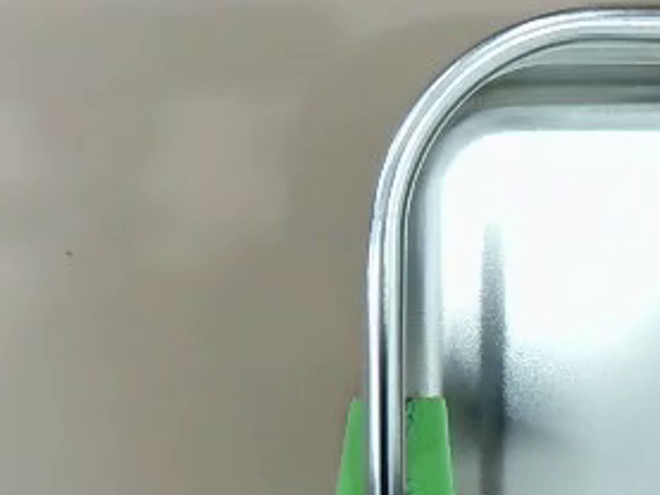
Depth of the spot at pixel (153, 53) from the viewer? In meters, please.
approximately 0.156 meters
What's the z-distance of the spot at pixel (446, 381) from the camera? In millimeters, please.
approximately 158 millimeters
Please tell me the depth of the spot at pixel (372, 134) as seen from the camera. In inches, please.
approximately 6.2 inches
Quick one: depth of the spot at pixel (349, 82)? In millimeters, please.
approximately 156 millimeters
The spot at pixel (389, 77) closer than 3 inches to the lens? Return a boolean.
false
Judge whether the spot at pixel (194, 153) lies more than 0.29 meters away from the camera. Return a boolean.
false
